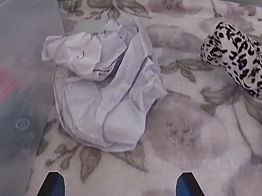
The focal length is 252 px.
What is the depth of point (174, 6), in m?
0.283
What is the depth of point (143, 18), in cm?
28.2
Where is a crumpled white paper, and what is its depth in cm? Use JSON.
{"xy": [106, 86], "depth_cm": 16.7}
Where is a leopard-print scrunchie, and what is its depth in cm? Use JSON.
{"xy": [241, 57], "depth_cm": 17.5}
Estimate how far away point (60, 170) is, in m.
0.183
